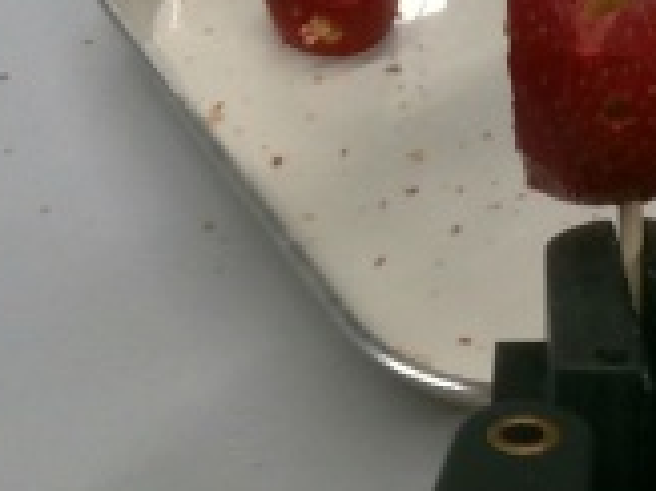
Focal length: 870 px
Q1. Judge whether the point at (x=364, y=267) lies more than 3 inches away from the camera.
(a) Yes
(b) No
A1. (a) Yes

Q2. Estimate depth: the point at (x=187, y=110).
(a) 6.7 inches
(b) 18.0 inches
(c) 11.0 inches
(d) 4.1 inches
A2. (a) 6.7 inches

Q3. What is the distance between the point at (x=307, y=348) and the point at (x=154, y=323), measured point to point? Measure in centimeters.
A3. 2.7 centimeters

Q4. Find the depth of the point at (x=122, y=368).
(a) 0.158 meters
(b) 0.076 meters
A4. (a) 0.158 meters

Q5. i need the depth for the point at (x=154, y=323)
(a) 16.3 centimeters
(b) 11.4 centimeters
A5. (a) 16.3 centimeters

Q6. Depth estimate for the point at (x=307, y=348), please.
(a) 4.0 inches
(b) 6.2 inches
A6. (b) 6.2 inches

